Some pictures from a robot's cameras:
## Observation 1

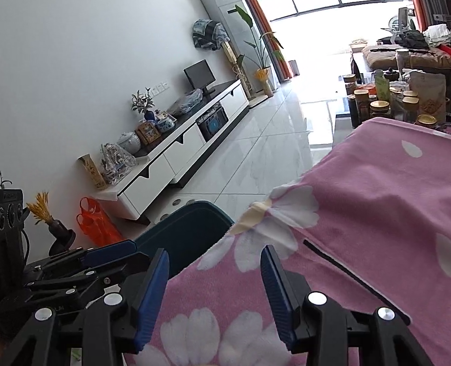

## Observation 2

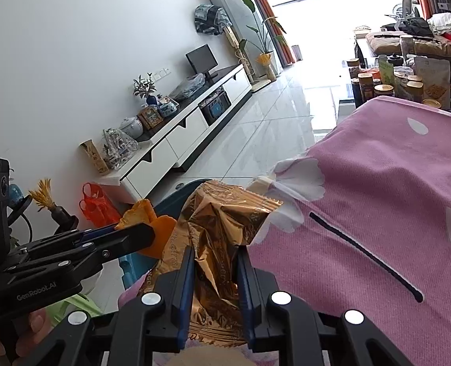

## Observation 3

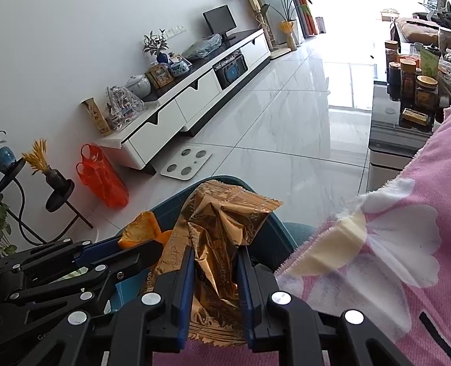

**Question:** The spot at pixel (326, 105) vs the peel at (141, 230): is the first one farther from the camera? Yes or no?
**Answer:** yes

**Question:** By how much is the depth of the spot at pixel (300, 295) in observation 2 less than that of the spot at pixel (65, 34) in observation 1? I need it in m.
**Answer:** 1.19 metres

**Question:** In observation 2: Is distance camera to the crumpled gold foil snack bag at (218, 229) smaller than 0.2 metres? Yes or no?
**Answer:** yes

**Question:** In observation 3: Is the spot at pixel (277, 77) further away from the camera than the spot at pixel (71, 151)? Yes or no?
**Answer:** yes

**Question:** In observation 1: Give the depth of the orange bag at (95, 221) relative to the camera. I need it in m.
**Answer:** 1.36 metres

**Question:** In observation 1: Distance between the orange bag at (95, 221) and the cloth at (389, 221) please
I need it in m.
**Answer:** 1.54 metres

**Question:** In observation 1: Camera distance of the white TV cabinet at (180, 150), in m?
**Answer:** 1.89 metres

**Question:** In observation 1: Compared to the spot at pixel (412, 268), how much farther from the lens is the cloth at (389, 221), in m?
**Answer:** 0.04 metres

